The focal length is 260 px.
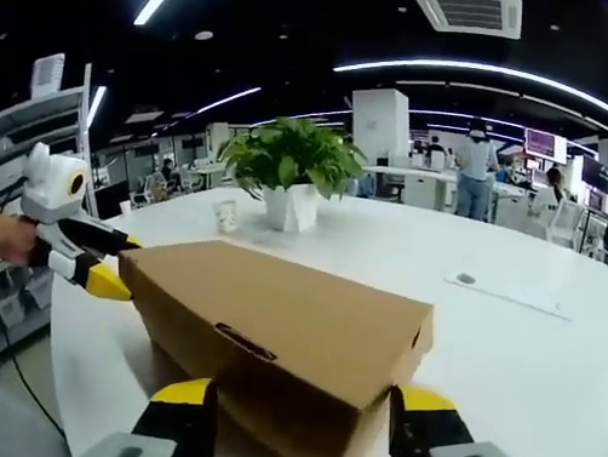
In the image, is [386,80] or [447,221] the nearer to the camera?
[447,221]

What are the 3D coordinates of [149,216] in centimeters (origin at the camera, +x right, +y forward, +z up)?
(-72.7, 105.5, 8.1)

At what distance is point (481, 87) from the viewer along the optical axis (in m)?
3.68

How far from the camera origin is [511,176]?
385.1 centimetres

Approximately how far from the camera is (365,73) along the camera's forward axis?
4.32m

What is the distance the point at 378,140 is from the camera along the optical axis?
198.26 inches

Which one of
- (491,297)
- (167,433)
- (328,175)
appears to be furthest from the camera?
(328,175)

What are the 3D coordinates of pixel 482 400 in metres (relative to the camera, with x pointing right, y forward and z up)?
(0.183, 0.165, -0.163)

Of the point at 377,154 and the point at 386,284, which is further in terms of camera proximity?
the point at 377,154

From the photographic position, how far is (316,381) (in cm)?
7.9

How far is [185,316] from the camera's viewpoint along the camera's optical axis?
0.12 meters

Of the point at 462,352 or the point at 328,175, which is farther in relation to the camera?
the point at 328,175

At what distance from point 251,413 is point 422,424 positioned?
81 mm

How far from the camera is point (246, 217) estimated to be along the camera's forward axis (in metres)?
0.86

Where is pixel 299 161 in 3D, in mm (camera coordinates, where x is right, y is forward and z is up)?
(-10, 612, 164)

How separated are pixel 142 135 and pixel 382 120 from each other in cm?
582.2

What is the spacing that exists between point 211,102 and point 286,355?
6368 millimetres

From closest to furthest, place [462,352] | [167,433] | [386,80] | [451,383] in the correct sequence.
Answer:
[167,433], [451,383], [462,352], [386,80]

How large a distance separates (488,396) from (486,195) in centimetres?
272.7

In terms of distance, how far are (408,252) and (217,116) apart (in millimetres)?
7029

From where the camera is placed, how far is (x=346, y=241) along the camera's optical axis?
23.80 inches

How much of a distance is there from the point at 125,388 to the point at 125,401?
21 mm

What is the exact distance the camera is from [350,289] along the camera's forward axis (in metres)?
0.15
